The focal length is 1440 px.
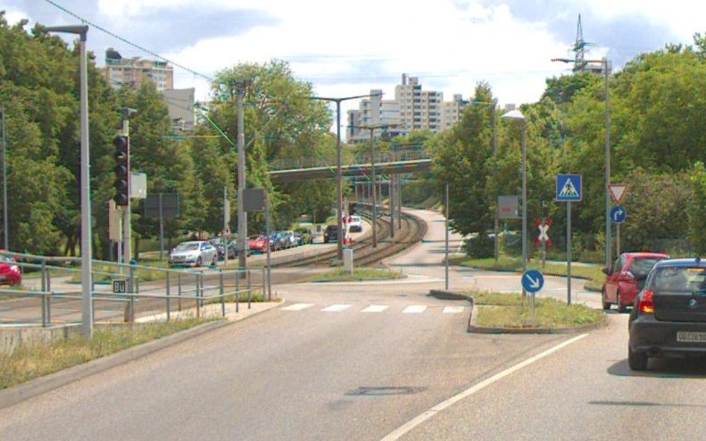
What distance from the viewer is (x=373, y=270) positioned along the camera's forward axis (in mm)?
64571

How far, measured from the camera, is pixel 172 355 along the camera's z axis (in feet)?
68.4

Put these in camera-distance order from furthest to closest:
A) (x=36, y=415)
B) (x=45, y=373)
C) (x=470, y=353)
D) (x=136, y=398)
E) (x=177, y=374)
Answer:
(x=470, y=353), (x=177, y=374), (x=45, y=373), (x=136, y=398), (x=36, y=415)

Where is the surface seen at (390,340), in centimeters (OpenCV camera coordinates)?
(63, 191, 2407)

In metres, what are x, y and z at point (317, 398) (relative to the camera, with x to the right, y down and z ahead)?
(-0.36, 1.75, 14.97)

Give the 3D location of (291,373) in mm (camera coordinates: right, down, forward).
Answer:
(-738, 1780, 17769)

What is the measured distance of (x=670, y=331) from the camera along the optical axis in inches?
673

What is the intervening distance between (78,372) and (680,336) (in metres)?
7.05

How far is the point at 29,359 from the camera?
17346 millimetres

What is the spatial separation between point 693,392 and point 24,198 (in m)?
63.3

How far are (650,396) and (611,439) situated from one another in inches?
137

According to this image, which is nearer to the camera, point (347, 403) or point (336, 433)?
point (336, 433)

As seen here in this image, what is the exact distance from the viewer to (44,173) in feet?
249

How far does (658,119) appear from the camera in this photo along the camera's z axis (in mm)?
75849

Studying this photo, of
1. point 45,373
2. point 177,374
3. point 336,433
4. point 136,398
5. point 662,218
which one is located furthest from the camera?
point 662,218

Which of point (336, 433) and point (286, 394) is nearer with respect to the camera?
point (336, 433)

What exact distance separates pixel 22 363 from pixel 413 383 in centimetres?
446

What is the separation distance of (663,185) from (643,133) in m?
7.53

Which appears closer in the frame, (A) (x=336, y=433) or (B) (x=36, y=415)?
(A) (x=336, y=433)

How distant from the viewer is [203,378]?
17364mm

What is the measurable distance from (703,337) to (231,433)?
23.5ft

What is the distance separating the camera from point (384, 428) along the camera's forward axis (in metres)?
12.5

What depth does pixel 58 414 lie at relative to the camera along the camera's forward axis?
45.0 feet
